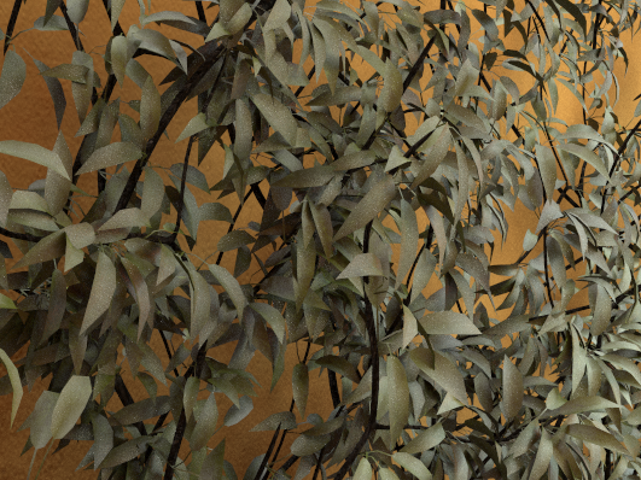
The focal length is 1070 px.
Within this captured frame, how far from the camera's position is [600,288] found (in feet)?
4.59

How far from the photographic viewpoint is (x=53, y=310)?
99 centimetres

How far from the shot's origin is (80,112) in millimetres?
1146

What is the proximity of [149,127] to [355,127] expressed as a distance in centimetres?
31

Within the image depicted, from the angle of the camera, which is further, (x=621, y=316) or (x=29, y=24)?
(x=621, y=316)

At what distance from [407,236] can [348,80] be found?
39 centimetres

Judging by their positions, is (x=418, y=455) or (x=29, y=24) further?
(x=418, y=455)

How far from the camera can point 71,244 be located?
0.97 metres

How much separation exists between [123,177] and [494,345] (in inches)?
25.5

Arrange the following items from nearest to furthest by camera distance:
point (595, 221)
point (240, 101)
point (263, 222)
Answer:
1. point (240, 101)
2. point (263, 222)
3. point (595, 221)

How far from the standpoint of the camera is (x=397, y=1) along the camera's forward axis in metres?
1.34

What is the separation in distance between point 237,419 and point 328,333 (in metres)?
0.18

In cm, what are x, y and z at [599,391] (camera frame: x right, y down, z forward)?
(36, 20, 136)

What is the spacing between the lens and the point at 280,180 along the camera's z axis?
122 centimetres

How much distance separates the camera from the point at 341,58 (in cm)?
137

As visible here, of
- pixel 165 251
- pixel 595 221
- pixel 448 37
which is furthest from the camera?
pixel 448 37

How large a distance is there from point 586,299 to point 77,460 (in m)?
1.25

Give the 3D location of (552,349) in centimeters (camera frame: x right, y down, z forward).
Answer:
(39, 18, 177)

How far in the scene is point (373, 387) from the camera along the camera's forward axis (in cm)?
107

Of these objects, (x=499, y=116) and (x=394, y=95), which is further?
(x=499, y=116)

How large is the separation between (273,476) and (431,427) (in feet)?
1.03

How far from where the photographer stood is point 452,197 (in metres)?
1.33

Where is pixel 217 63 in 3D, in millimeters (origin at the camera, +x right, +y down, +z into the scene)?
(-120, -208, 1264)
